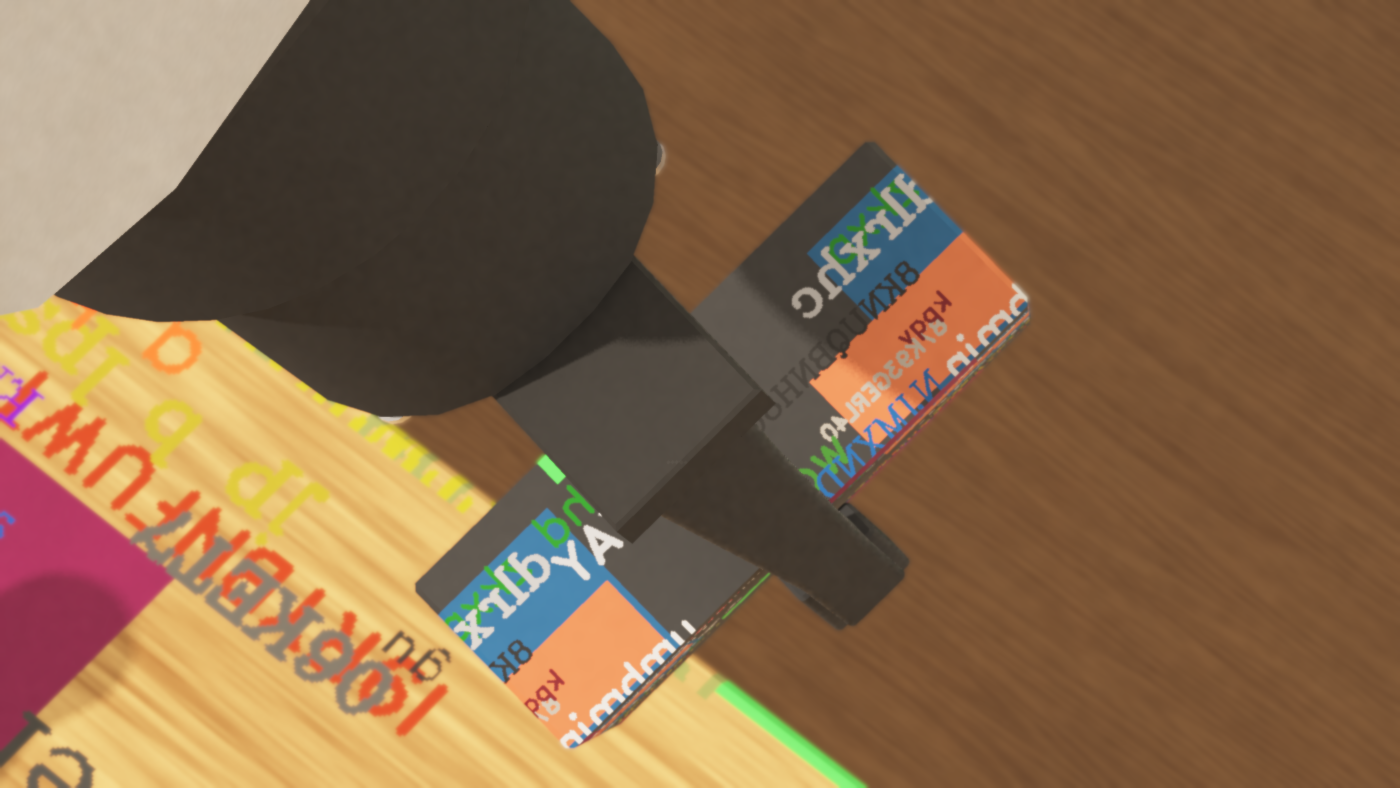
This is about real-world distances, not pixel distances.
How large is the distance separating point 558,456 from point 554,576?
0.275 ft

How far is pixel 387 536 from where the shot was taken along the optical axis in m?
1.056

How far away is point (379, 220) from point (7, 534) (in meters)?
0.560

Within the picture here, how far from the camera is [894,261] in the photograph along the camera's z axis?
642 mm

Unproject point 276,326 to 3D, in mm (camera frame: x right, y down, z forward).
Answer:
(-43, -7, 538)

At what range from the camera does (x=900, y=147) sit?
190.1cm

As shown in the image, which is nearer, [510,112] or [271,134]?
[271,134]

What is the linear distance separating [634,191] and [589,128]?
1.5 cm

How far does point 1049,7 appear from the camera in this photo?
6.336 feet

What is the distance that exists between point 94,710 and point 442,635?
0.230ft

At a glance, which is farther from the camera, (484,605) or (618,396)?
(484,605)

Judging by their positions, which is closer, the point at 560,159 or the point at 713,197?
the point at 560,159

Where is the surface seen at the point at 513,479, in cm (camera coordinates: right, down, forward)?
(-6.5, 3.0, 183.4)

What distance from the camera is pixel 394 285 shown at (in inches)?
21.00

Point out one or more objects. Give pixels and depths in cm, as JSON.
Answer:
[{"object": "box", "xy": [847, 395], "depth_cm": 64.2}]

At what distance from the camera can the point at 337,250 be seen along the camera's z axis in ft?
1.667

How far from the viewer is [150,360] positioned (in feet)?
3.527

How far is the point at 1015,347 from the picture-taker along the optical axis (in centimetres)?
186.1
